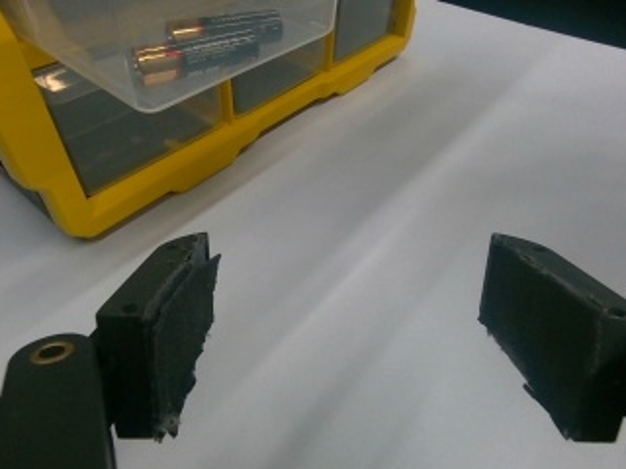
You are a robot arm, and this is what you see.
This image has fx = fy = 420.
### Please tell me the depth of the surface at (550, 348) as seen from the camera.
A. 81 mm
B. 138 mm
A

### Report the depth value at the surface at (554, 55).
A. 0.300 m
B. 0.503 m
B

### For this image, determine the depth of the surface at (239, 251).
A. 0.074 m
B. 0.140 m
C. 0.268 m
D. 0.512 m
C

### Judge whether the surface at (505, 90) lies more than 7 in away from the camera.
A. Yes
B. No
A

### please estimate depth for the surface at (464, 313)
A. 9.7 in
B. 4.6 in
A

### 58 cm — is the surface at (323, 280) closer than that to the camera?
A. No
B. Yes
B

